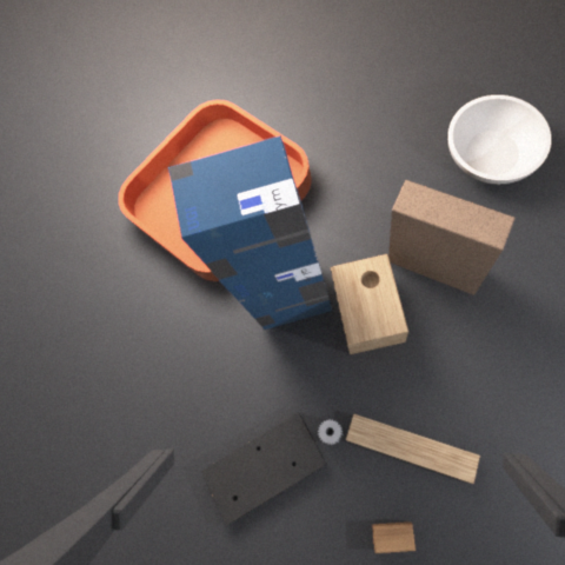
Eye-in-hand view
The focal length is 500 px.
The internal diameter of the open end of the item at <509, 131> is 9.6 centimeters.
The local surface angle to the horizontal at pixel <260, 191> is 0°.
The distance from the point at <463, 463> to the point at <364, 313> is 16.1 centimeters.
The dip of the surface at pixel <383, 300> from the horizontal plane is 0°.
